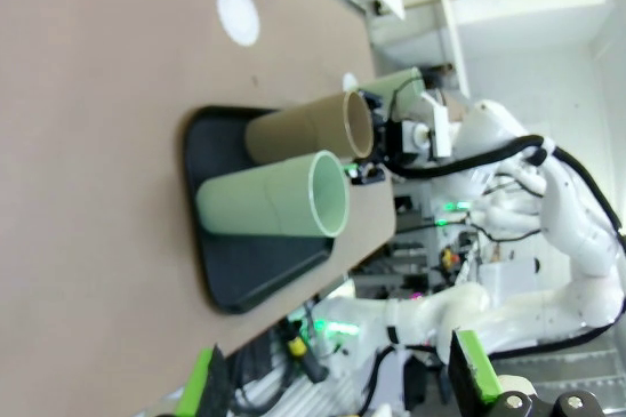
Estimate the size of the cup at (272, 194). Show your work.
Real span ≈ 17.2 cm
Opposite edges: (197, 194), (347, 194)
Apparent span = 347 - 197 = 150 px
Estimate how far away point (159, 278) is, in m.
0.42
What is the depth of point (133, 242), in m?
0.39
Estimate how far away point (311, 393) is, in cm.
93.7
